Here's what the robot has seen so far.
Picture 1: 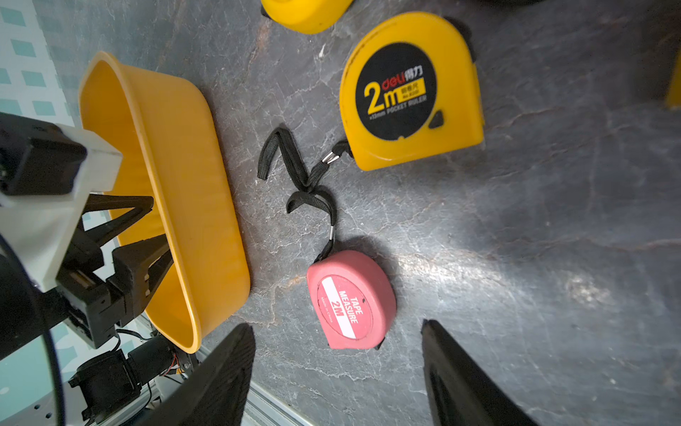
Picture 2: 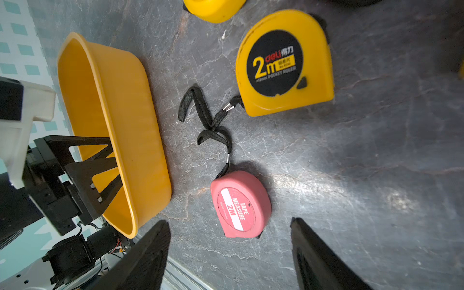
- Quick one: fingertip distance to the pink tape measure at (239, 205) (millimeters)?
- 58 millimeters
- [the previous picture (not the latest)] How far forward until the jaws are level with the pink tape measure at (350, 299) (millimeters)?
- 49 millimeters
